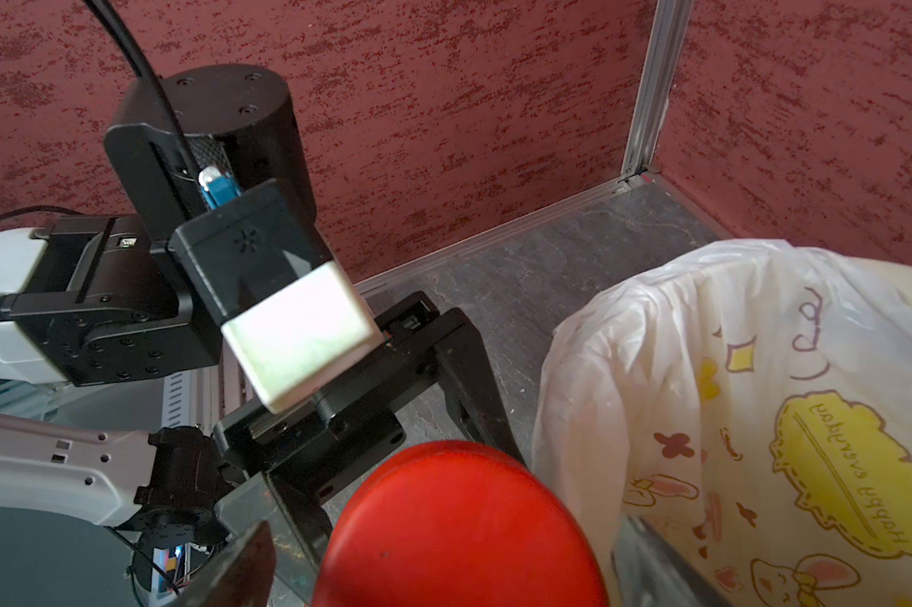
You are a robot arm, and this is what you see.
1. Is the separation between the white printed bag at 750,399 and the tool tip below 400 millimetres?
Yes.
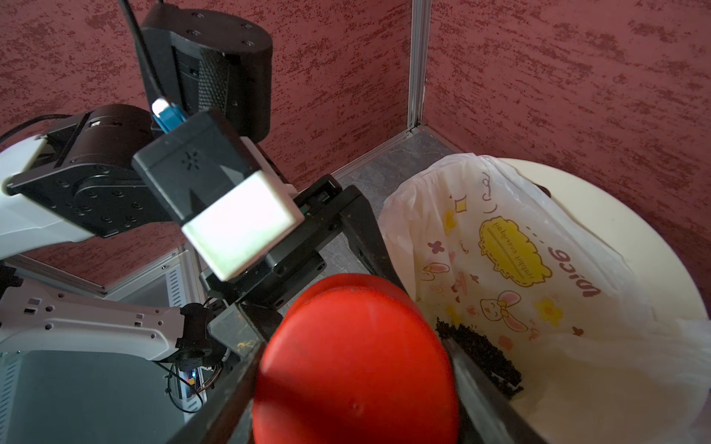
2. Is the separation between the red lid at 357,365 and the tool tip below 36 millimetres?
Yes.
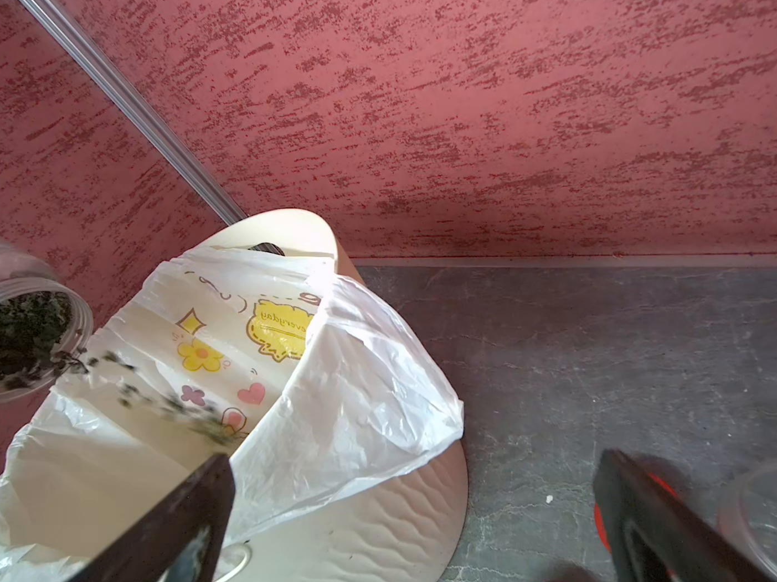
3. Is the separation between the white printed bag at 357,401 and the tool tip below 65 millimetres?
No.
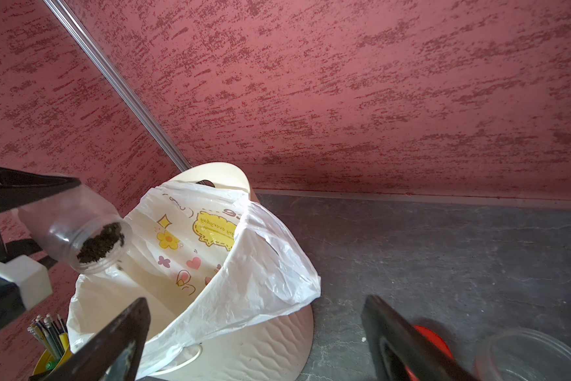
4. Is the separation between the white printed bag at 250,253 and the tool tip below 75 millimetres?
No.
